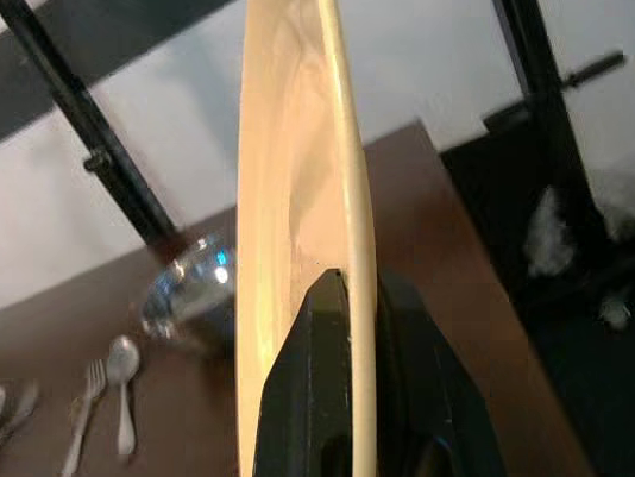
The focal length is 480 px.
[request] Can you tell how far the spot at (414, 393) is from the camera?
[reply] 7 centimetres
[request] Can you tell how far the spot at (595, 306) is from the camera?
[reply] 96 centimetres
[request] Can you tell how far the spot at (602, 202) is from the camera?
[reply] 101 centimetres
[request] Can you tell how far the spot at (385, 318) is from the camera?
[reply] 8 centimetres
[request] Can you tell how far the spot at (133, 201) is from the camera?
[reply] 97 centimetres
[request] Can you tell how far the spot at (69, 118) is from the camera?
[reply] 87 centimetres
